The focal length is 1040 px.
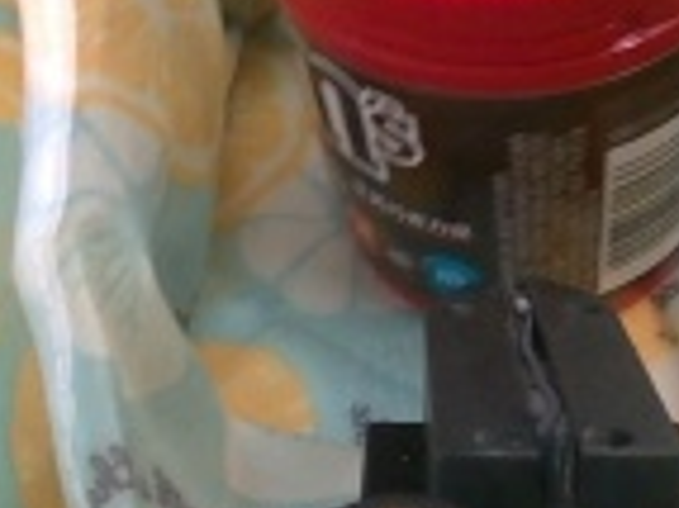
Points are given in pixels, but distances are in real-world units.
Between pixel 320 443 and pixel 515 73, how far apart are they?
71 millimetres

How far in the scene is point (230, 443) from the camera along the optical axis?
15.3 cm

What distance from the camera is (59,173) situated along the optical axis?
129mm

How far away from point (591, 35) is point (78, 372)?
68 mm

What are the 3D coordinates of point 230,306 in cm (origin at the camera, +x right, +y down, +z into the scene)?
(-1.8, 0.9, 17.9)

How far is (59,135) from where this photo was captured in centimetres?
13.2

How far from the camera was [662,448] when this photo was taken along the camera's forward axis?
2.91 inches

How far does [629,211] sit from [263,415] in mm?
66

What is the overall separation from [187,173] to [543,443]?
9.4 centimetres

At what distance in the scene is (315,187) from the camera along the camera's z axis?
18.9 cm

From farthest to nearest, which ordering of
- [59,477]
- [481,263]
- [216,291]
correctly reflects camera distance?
[216,291], [481,263], [59,477]

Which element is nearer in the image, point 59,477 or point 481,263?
point 59,477

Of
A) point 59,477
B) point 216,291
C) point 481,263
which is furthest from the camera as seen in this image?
point 216,291

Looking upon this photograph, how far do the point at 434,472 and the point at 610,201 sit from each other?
0.071m

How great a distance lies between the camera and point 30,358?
0.124 meters

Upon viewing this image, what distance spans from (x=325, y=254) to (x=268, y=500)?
0.162 ft

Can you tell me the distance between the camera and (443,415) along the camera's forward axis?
0.083m

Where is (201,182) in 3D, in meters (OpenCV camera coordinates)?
(-0.021, -0.011, 0.165)

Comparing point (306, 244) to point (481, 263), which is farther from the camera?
point (306, 244)

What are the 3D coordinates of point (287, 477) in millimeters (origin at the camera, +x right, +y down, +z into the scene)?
(-8, 33, 154)

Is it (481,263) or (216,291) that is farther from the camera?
(216,291)

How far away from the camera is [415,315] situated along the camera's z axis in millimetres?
172

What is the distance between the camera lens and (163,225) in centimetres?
15.0
